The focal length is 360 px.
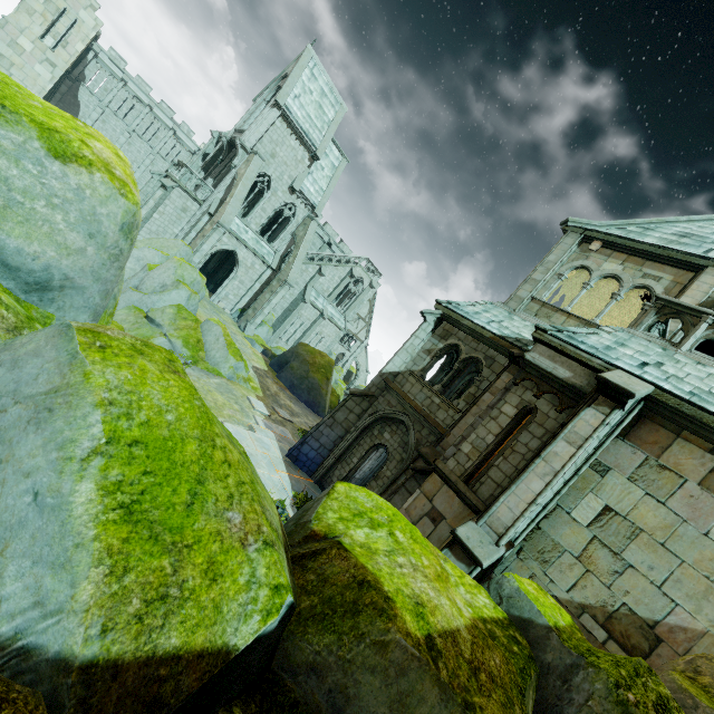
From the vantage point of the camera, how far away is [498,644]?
3.28 metres

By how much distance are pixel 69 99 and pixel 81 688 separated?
67447 millimetres

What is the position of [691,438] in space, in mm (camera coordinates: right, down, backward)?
(6343, 1557, -6777)

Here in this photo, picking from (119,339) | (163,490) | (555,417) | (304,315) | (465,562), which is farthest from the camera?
(304,315)

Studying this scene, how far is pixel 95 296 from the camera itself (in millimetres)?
4191

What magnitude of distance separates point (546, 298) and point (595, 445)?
7557mm

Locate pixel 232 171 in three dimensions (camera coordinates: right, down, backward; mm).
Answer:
(-9838, -14691, -28234)

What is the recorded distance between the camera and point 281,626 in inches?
81.7

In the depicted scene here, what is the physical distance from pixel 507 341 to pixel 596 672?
30.9 ft

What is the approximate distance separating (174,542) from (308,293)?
3647 cm

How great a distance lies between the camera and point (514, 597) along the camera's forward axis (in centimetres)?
400

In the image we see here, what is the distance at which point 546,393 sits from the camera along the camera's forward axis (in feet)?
28.1

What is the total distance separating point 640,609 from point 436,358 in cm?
861

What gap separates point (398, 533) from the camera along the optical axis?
140 inches

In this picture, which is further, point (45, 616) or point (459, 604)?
point (459, 604)

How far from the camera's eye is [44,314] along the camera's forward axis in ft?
12.7

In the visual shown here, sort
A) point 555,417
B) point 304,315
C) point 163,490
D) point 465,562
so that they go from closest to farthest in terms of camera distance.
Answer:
point 163,490 → point 465,562 → point 555,417 → point 304,315

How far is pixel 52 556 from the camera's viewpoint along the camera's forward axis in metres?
1.39

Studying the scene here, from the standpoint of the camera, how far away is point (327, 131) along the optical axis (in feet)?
102

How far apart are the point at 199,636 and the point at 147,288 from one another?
2278 centimetres

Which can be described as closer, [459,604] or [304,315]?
[459,604]

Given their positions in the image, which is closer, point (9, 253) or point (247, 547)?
point (247, 547)

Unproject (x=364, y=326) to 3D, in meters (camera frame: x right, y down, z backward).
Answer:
(1.01, -4.26, -49.53)
